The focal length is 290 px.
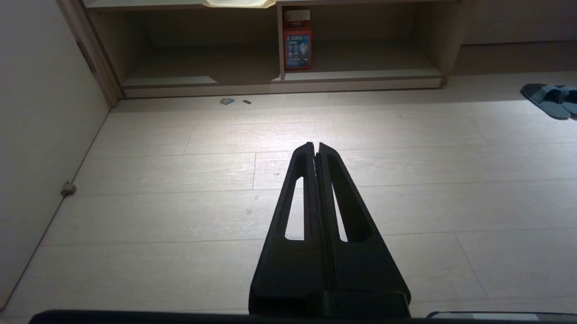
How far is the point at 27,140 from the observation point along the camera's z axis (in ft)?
2.921

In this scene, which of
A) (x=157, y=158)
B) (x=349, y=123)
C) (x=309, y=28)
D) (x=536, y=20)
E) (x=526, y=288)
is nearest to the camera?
(x=526, y=288)

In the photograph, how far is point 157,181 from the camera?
1043 mm

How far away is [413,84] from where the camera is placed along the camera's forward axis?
1459 mm

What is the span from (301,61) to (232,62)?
1.260ft

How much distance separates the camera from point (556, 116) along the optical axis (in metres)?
1.276

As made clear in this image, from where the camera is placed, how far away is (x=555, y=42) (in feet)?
6.044

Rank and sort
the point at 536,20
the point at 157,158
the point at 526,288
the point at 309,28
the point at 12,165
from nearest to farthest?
1. the point at 526,288
2. the point at 12,165
3. the point at 157,158
4. the point at 309,28
5. the point at 536,20

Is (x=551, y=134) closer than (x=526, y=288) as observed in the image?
No

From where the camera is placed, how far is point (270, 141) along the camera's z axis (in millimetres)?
1195

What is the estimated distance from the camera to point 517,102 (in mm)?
1370

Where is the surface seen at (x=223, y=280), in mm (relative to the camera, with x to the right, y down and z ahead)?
(-178, 309, 776)

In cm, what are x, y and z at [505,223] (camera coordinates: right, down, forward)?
(65.2, 18.0, 88.4)

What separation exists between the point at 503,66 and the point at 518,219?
45.36 inches

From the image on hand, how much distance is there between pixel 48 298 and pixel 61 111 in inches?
25.32

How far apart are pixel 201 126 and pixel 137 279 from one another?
0.689m

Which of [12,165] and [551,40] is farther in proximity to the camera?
[551,40]

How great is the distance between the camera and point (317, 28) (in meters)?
1.720

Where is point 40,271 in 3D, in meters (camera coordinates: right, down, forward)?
(-0.708, 0.303, 0.821)

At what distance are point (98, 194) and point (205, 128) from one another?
474 mm

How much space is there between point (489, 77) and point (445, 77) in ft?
1.053

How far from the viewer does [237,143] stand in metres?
1.189

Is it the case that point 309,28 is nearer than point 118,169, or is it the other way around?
point 118,169
